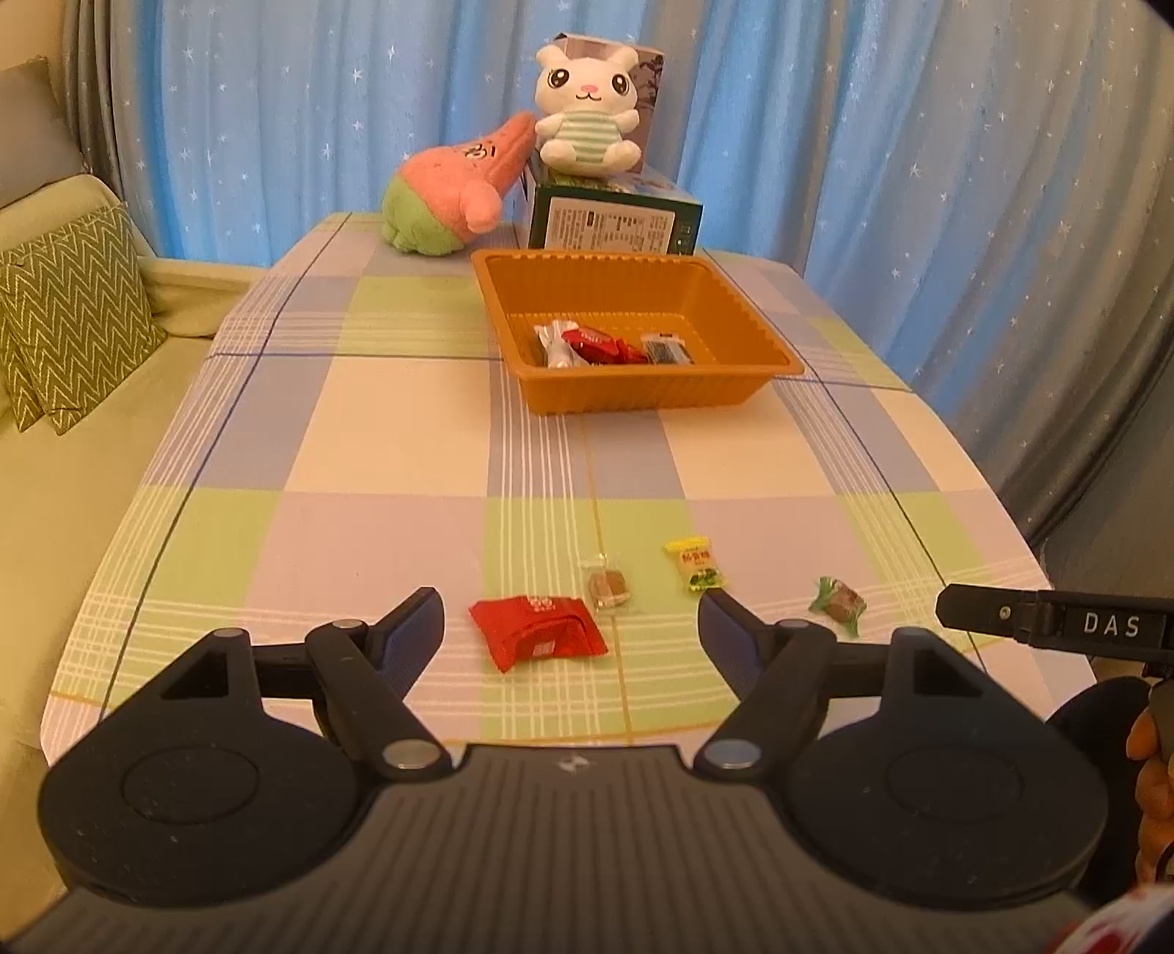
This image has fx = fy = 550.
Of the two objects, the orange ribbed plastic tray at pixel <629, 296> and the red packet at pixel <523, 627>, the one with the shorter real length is the red packet.
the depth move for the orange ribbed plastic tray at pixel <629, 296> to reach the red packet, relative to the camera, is closer
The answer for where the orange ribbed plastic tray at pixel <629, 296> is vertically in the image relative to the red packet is up.
